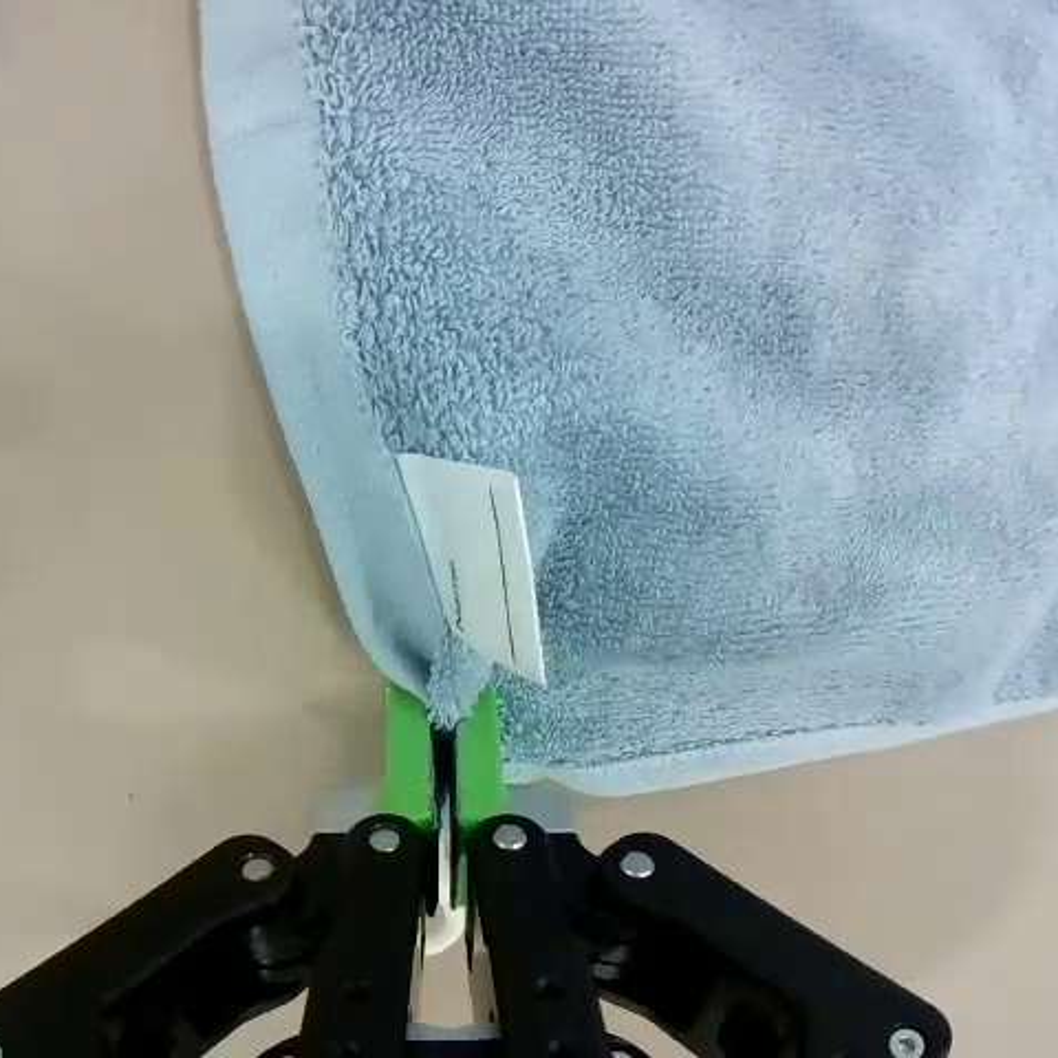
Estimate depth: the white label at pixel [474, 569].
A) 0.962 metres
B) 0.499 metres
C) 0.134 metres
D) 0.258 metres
C)
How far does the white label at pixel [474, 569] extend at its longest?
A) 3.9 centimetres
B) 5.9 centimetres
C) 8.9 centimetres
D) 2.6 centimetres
A)
